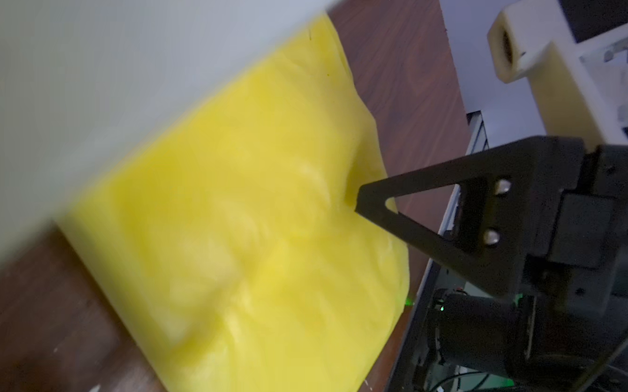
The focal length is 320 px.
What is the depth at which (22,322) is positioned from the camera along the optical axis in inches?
3.20

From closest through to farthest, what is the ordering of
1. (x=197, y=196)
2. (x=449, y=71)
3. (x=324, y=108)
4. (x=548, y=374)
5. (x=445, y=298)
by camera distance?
(x=197, y=196), (x=324, y=108), (x=548, y=374), (x=445, y=298), (x=449, y=71)

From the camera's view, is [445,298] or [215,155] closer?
[215,155]

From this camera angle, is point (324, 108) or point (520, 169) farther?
point (324, 108)

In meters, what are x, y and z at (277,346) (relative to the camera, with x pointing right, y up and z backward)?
(-0.018, -0.067, -0.145)

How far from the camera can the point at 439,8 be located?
1.335 ft

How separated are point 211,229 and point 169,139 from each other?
0.119ft

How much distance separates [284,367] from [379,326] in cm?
8.5

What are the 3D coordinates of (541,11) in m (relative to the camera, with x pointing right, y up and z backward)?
(0.106, 0.082, -0.178)

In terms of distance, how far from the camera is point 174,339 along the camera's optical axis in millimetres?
111

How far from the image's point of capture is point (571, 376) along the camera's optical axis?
24.3cm

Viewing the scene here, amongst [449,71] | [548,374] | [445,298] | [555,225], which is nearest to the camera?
[555,225]

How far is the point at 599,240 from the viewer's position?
5.74 inches

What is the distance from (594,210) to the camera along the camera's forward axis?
0.14 m

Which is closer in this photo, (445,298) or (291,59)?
(291,59)

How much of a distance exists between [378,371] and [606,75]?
8.47 inches

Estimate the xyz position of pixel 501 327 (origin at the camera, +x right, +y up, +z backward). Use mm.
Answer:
(151, -103, -287)

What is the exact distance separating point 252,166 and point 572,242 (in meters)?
0.13

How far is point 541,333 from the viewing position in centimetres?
26.0

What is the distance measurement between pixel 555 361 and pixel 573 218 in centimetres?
15.6

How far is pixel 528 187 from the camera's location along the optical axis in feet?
0.48

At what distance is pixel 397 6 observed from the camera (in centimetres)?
31.7

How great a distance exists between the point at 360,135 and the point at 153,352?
156 millimetres
